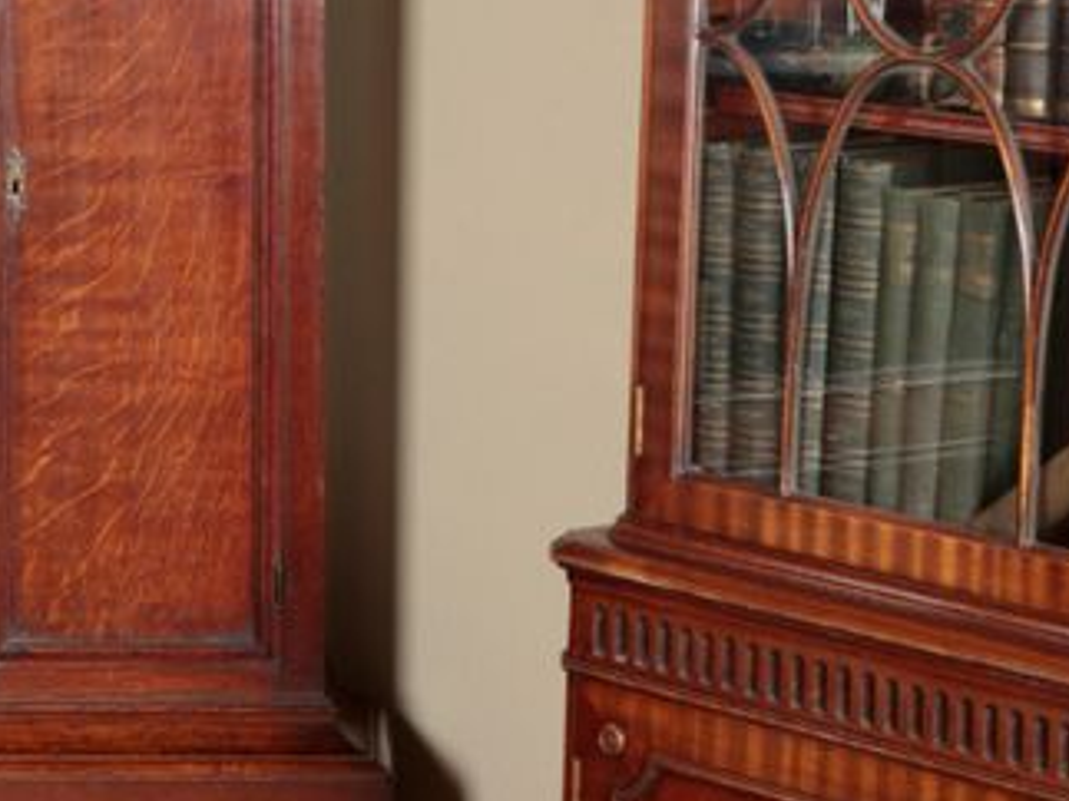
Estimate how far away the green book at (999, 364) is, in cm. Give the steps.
Opposite edges: (992, 198), (1004, 532)
Real span ≈ 22.3 cm
Span in pixels = sqrt((1004 - 992)^2 + (532 - 198)^2) = 334 px
Focal length ≈ 3230 px
Depth = focal length * real span / span in pixels = 3230 * 22.3 / 334 = 215.7 cm
